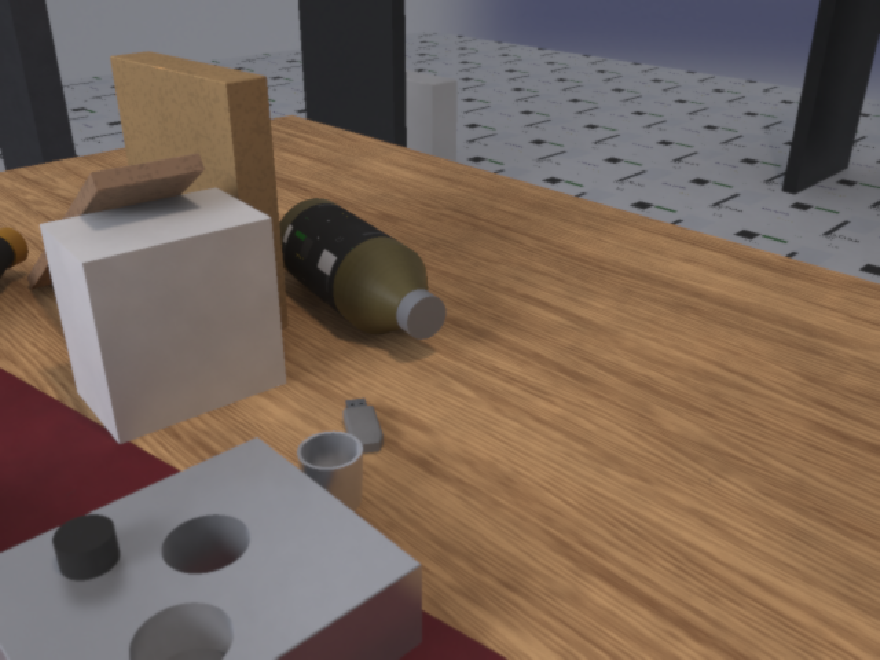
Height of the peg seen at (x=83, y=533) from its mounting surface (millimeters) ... 14
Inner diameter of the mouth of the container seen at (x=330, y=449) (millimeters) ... 29
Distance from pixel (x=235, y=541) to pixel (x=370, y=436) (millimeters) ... 121
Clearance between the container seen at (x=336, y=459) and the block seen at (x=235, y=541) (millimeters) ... 12
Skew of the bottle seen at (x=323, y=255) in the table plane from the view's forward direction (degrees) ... 34
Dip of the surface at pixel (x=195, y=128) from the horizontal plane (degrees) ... 90
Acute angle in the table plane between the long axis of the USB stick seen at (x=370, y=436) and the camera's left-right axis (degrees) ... 76
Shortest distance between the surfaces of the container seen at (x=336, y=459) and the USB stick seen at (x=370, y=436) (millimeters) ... 24
